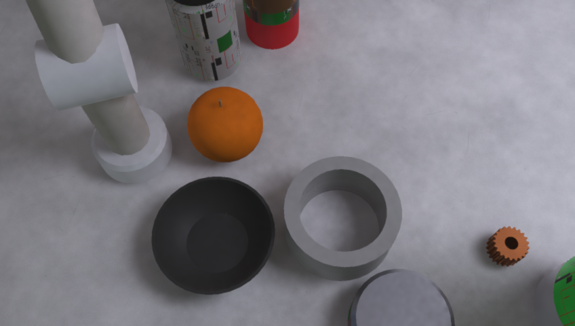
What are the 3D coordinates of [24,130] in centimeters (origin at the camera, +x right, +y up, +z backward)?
(-27.2, 3.4, -56.2)

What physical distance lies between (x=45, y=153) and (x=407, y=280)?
14.72 inches

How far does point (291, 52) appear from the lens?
60.1cm

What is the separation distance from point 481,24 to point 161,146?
1.250 ft

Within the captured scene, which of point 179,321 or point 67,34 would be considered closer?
point 67,34

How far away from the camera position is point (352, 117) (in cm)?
56.4

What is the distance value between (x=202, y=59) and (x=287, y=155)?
129mm

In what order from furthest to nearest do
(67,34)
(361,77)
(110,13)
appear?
(110,13), (361,77), (67,34)

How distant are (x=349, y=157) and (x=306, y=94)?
0.380 ft

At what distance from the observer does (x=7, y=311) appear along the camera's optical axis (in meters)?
0.48

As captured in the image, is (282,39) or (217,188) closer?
(217,188)

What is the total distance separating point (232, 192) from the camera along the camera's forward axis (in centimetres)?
50.7

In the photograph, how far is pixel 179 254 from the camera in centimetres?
49.3

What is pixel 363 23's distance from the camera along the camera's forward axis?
61.8 centimetres

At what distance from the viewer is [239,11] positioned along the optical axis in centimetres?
62.8

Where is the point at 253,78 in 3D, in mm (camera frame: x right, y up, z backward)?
(-37, 91, -587)

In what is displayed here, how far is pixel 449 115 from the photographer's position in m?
0.56

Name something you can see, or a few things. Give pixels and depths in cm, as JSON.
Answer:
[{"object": "bowl", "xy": [213, 235], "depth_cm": 50.6}, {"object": "gear", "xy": [512, 242], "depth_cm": 49.2}]
